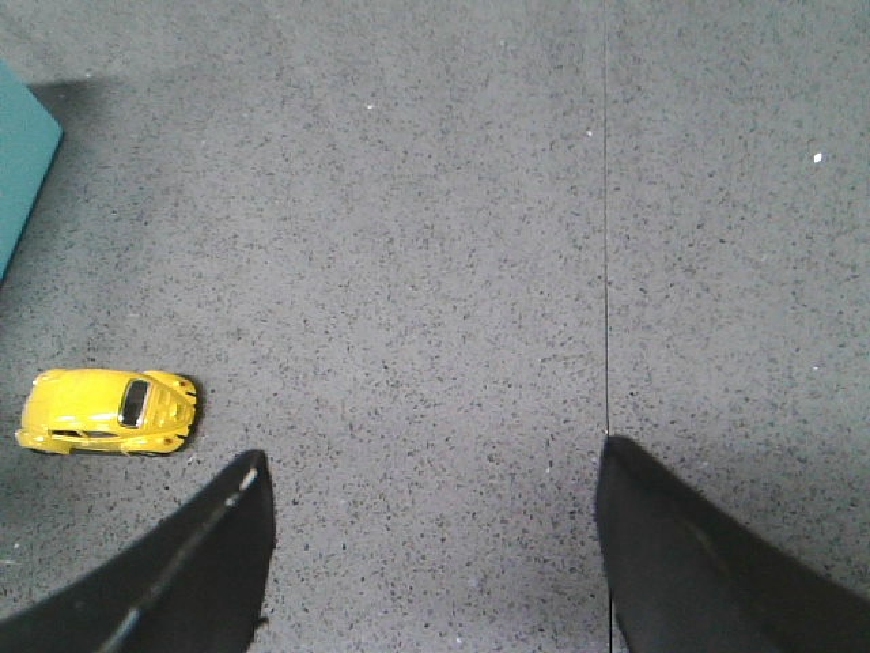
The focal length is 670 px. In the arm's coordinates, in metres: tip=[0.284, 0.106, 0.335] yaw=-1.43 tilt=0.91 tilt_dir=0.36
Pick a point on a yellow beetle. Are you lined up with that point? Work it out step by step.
Yellow beetle: at (76, 408)
Going straight down, the gripper lands at: (587, 616)
Gap right in the image ~ -0.250 m
Gap up in the image ~ 0.108 m
Image right, in the arm's axes = (cos(yaw), sin(yaw)) = (cos(-1.43), sin(-1.43)) = (0.140, -0.990)
Image up, in the arm's axes = (-sin(yaw), cos(yaw)) = (0.990, 0.140)
Move = gap right * image right + gap up * image up = -0.250 * (0.140, -0.990) + 0.108 * (0.990, 0.140) = (0.072, 0.263) m
Target = tip + move = (0.284, 0.106) + (0.072, 0.263) = (0.356, 0.369) m
Distance to move = sqrt(0.072**2 + 0.263**2) = 0.273 m
Lined up (within 0.02 m)? 0.273 >= 0.02, so no
